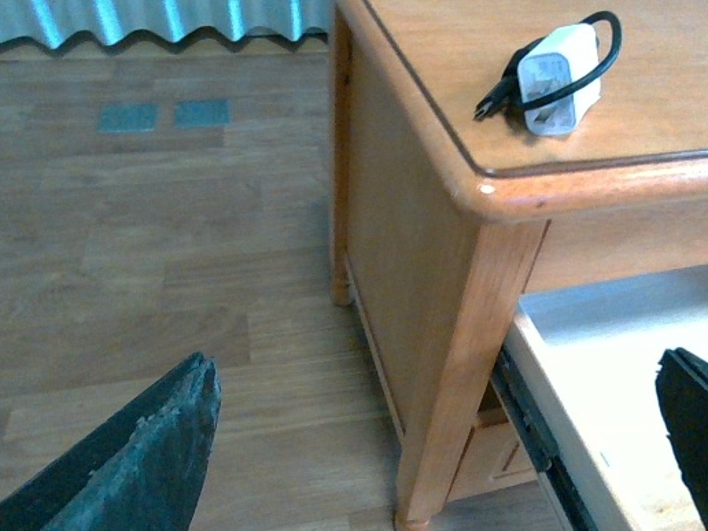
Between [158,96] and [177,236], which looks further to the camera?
[158,96]

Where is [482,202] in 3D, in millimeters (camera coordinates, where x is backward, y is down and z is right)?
(-238, -28, 57)

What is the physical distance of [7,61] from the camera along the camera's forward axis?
1.474m

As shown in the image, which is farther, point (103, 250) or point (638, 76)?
point (103, 250)

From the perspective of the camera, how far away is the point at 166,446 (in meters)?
0.080

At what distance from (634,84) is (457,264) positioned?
0.493 ft

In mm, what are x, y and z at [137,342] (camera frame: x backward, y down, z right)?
(-810, 112, -313)

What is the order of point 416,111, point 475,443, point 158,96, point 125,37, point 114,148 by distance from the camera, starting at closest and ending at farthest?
1. point 416,111
2. point 475,443
3. point 114,148
4. point 158,96
5. point 125,37

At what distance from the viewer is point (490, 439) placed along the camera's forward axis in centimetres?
44.4

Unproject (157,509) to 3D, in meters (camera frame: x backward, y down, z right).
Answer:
(-0.079, 0.035, -0.028)

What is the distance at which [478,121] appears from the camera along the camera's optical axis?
0.879ft

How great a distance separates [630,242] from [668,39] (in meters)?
0.172

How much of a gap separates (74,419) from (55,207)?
476mm

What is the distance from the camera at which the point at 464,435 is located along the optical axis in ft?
1.406

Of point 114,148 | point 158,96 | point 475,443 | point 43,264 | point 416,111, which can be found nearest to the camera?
point 416,111

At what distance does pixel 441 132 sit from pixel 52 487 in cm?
23.3

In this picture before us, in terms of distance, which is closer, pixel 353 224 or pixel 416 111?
pixel 416 111

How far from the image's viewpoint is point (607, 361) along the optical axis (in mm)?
417

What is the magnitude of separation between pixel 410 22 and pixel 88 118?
1.130 m

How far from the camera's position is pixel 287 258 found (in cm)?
94.8

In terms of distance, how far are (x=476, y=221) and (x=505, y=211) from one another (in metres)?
0.014

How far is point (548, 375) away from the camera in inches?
12.50

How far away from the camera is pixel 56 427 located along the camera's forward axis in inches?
27.90
